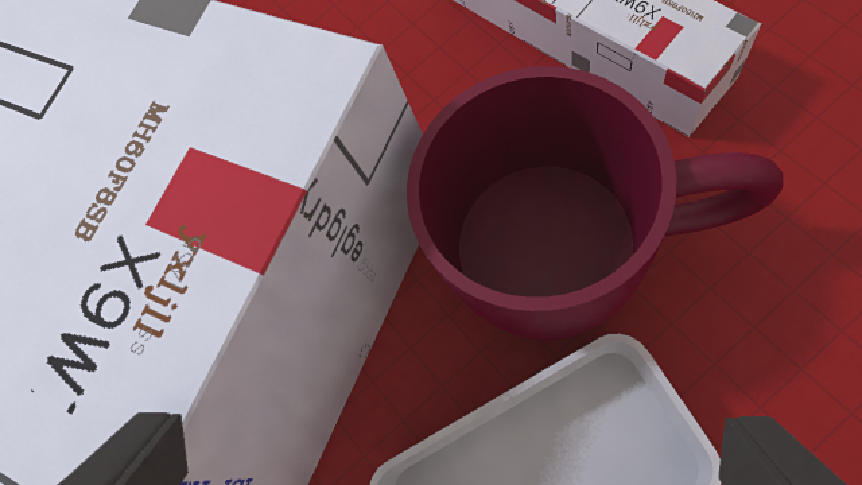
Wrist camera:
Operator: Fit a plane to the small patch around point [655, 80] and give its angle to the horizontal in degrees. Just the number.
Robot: 90
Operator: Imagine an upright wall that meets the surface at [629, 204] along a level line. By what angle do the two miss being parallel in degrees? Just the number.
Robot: 6
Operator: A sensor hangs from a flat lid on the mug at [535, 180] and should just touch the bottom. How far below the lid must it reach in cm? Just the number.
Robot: 5.4
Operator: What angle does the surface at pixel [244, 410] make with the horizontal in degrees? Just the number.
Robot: 90
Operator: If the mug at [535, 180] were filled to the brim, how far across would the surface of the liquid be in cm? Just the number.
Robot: 6.5
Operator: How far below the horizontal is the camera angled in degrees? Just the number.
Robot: 67
